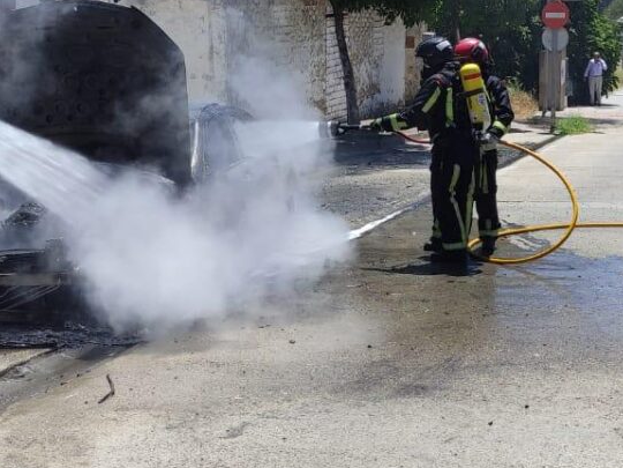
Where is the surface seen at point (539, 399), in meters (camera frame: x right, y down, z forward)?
(1.10, 0.80, 4.99)

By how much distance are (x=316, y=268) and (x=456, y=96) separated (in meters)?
1.71

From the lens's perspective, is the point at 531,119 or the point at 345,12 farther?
the point at 531,119

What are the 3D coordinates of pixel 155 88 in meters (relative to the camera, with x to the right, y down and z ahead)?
(-1.24, -1.17, 8.46)

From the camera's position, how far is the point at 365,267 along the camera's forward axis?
8.20 m

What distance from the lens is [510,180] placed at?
13.4m

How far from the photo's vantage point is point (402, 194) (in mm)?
12407

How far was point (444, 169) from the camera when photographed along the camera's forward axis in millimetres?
8070

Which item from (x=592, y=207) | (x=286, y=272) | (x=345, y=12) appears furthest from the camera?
(x=345, y=12)

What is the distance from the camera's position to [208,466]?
4.33 metres

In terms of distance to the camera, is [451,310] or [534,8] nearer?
[451,310]

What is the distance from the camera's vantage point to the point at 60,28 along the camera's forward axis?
8.29 meters

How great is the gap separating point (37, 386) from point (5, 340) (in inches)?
33.5

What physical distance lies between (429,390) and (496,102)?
3.73 metres

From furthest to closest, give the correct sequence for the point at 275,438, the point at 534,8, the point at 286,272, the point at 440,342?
the point at 534,8, the point at 286,272, the point at 440,342, the point at 275,438

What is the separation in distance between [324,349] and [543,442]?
1784 mm

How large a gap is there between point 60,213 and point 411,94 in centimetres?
1884

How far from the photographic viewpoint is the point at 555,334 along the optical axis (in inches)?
242

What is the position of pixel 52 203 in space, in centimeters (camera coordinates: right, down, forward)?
(-165, -20, 687)

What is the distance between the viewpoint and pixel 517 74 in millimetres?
28466

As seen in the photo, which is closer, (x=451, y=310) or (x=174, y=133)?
(x=451, y=310)

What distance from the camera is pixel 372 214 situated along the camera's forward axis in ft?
36.0

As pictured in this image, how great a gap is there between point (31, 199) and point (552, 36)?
53.3 feet
